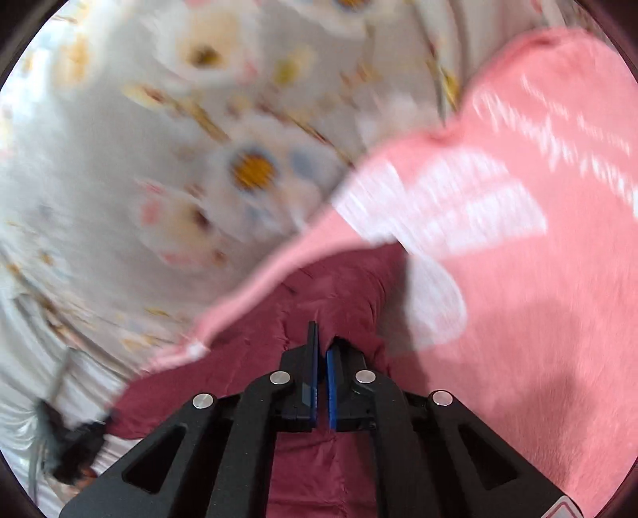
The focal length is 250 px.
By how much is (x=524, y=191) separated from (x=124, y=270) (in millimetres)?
659

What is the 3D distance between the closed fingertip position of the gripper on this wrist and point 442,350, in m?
0.095

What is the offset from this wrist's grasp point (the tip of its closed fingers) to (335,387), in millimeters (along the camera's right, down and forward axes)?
(4, 4, -54)

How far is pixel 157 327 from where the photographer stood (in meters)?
0.589

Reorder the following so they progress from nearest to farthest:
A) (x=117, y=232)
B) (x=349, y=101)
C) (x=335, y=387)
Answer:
(x=335, y=387) → (x=349, y=101) → (x=117, y=232)

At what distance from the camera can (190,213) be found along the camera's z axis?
0.348 metres

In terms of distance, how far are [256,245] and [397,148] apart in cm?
28.7

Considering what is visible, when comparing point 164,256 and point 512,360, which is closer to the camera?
point 512,360

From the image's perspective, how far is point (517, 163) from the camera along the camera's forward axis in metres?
0.183

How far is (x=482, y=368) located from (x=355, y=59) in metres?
0.344

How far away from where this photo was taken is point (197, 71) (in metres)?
0.205

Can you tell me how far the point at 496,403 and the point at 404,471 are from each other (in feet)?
0.379

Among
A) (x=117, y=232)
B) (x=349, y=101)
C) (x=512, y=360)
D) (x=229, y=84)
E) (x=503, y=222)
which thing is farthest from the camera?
(x=117, y=232)

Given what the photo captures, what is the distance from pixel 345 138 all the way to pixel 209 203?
225 millimetres

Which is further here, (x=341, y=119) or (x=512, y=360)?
(x=341, y=119)

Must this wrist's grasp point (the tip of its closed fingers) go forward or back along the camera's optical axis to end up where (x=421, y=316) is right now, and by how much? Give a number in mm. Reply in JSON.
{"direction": "forward", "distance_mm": 58}

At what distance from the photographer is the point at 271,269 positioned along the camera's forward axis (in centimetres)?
41.6

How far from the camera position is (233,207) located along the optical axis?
36.3 cm

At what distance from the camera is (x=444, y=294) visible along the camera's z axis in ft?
0.588

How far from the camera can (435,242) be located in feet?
0.697

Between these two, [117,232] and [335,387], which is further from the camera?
[117,232]

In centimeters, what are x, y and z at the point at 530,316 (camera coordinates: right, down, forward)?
(13.6, 3.2, 11.5)

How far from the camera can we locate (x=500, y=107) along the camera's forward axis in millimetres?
205

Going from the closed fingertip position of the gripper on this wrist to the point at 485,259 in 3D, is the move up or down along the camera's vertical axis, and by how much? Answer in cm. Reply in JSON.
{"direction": "up", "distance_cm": 4.2}

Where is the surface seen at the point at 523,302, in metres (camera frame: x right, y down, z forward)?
(0.137, 0.024, 0.123)

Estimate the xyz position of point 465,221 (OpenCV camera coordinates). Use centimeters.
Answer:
(13.4, -4.1, 19.7)

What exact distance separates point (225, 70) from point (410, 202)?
0.920ft
